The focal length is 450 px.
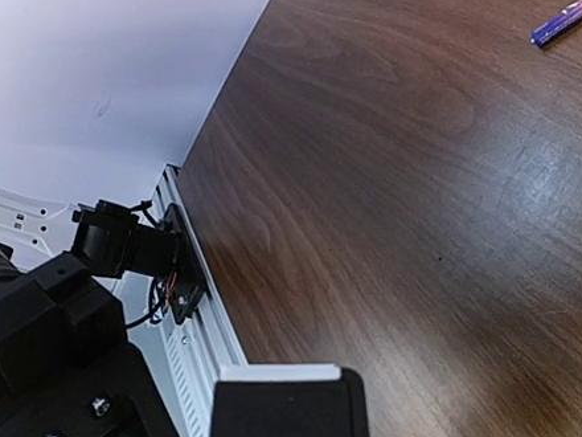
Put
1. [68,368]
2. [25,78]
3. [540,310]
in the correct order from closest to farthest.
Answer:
[68,368]
[540,310]
[25,78]

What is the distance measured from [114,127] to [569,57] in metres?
0.623

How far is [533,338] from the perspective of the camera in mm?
196

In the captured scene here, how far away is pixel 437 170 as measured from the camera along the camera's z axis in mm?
280

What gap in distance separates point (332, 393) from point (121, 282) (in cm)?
78.9

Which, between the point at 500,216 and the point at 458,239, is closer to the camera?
the point at 500,216

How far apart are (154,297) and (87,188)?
227mm

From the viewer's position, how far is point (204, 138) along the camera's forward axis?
635 millimetres

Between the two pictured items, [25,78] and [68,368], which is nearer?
[68,368]

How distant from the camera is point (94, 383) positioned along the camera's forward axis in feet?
0.429

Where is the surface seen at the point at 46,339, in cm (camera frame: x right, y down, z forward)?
(-7.7, 3.8, 12.4)

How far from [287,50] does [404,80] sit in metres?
0.214

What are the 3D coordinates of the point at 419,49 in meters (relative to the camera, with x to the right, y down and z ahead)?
(0.100, -0.130, 0.321)

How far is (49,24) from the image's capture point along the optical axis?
0.538 m

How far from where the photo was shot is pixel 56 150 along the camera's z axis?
63.9 centimetres

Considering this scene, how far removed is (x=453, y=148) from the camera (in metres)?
0.273

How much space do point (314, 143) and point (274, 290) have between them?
5.34 inches

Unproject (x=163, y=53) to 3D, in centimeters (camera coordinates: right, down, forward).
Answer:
(-18.9, -24.7, 62.2)

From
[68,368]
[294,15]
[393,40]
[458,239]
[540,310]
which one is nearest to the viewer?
[68,368]

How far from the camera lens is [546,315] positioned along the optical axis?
194 millimetres

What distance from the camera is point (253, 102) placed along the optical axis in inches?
21.03

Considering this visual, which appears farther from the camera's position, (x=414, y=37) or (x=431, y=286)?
(x=414, y=37)

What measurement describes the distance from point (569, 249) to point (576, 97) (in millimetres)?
85
